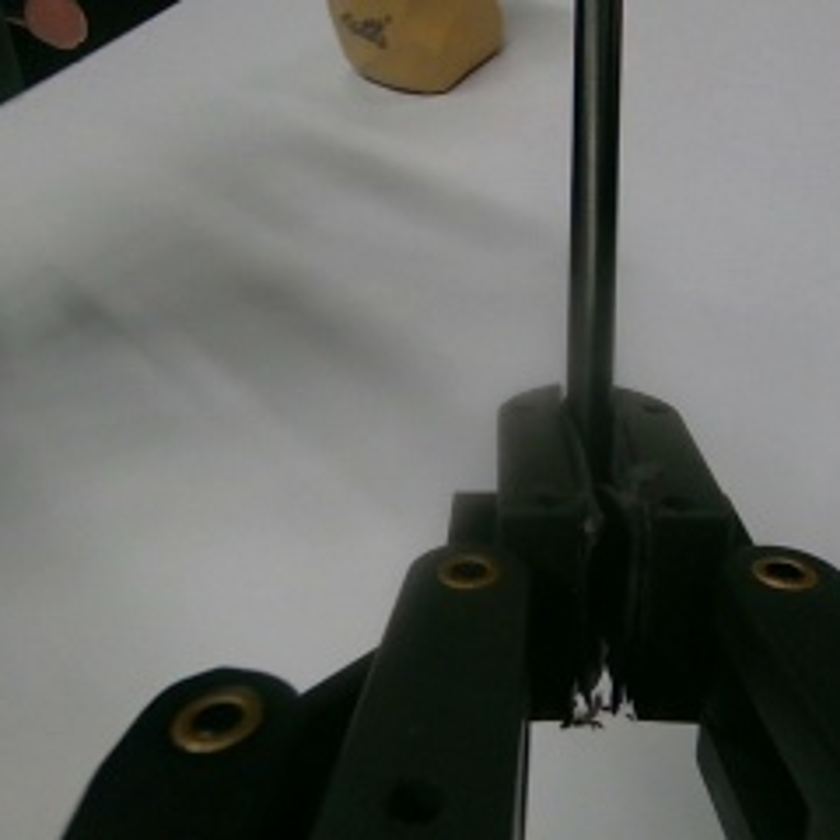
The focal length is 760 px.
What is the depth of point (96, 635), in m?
0.225
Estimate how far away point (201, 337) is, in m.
0.295
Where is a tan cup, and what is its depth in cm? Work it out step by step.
Position in the image: (421, 40)
Opposite edges: (344, 47), (502, 47)
Apparent size = 502 − 344 = 158 px
Real size ≈ 7.6 cm
Distance = focal length × real size / apparent size = 760 × 7.6 / 158 = 36.6 cm
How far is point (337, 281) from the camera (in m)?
0.298
